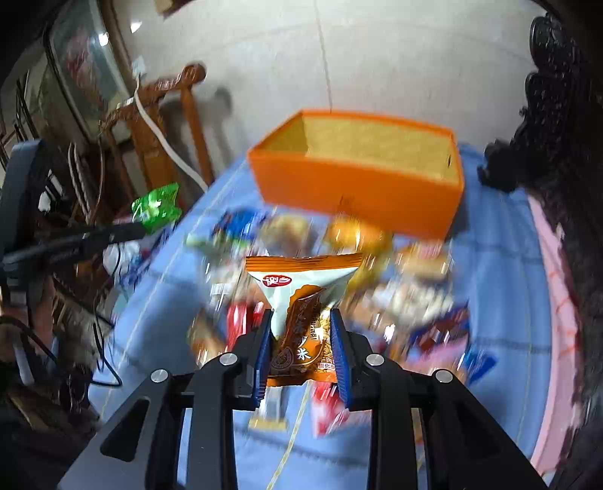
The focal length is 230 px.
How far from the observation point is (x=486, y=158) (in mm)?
354

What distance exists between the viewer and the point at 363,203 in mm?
333

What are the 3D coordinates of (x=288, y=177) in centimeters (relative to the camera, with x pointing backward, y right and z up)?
(-35.9, -2.3, 12.6)

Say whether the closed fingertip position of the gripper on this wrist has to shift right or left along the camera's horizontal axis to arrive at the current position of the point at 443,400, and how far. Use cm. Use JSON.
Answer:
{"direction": "right", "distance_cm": 3.7}

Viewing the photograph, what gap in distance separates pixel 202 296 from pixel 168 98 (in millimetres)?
732

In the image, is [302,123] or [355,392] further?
[302,123]

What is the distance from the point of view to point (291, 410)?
227 mm

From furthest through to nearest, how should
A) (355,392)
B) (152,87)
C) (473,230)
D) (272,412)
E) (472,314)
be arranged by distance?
(152,87)
(473,230)
(472,314)
(272,412)
(355,392)

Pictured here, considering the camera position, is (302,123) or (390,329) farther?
(302,123)

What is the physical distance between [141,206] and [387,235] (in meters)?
0.313

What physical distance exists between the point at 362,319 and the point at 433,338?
89mm

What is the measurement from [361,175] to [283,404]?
1.006 ft

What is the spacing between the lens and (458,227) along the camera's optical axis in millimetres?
333

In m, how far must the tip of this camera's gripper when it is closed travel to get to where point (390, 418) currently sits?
0.087

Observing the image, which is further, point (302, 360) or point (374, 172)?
point (374, 172)

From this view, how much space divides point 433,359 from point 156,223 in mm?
311

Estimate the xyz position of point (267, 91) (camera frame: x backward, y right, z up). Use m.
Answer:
(-0.502, -0.096, 0.439)

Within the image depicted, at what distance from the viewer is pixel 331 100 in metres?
0.475

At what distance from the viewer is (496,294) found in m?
0.253

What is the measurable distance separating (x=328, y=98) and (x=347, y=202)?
32.9 centimetres

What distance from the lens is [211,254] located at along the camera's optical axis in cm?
29.3

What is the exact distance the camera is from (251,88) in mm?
501

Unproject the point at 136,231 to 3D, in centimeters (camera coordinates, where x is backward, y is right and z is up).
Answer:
(-18.2, -16.1, 2.4)

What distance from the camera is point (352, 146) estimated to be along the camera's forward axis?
0.479 m

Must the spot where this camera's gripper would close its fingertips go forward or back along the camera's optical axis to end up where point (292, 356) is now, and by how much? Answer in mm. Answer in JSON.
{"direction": "back", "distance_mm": 31}

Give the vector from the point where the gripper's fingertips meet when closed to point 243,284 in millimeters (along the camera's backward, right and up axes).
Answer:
(-154, -76, 1)

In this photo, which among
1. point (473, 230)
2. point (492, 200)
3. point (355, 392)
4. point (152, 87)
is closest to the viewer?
point (355, 392)
